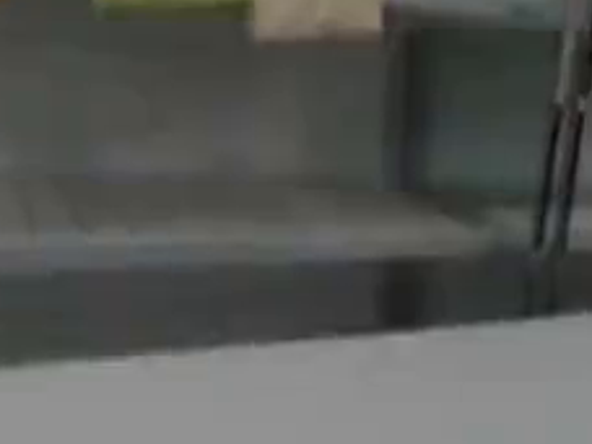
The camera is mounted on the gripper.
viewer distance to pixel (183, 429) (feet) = 1.6
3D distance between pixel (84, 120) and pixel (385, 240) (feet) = 1.8
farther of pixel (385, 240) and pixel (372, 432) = pixel (385, 240)
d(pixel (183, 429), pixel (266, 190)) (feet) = 3.2
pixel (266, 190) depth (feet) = 4.8
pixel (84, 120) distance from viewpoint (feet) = 4.8
